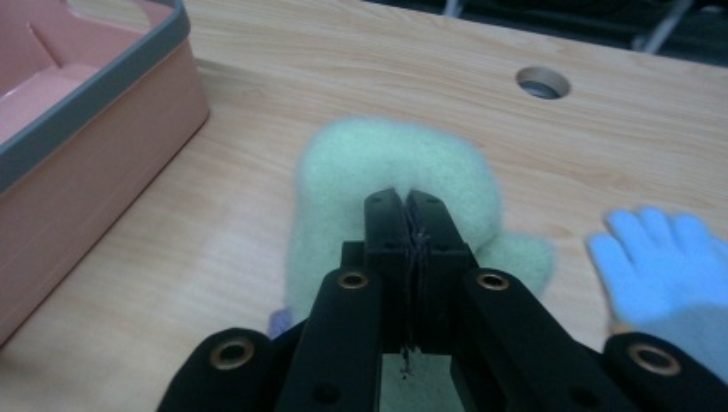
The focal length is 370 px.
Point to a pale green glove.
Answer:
[390, 184]

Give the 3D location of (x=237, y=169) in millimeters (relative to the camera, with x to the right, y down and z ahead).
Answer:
(-93, -27, 277)

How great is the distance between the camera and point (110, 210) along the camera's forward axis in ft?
0.78

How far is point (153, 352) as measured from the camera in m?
0.20

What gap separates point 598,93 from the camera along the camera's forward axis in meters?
0.34

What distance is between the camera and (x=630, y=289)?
21.9 cm

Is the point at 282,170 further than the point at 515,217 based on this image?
Yes

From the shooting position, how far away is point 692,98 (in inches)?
13.24

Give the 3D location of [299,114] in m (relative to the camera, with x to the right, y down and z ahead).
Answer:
(-0.053, -0.077, 0.313)

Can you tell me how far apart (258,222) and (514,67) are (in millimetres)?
280

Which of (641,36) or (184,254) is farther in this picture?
(641,36)

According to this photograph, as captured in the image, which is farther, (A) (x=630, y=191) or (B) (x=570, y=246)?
(A) (x=630, y=191)

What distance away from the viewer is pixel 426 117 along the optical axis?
31.4 cm

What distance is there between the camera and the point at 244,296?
0.22 meters

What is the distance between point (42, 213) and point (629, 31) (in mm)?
1958

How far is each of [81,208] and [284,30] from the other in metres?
0.27

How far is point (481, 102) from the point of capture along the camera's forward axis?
0.33 meters

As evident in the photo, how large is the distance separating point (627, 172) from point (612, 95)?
0.317ft
